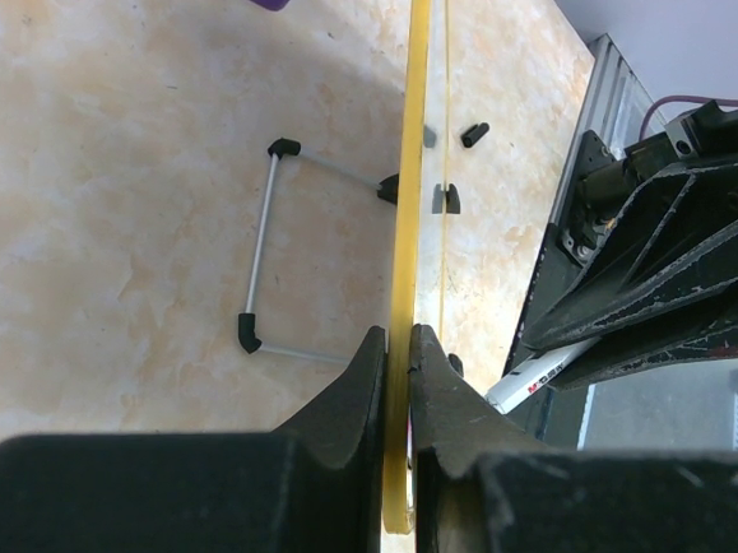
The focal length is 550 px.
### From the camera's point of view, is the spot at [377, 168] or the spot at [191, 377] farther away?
The spot at [377, 168].

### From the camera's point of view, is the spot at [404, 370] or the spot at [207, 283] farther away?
The spot at [207, 283].

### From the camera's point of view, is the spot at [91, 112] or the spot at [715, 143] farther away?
The spot at [91, 112].

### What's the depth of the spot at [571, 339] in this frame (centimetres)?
17.6 centimetres.

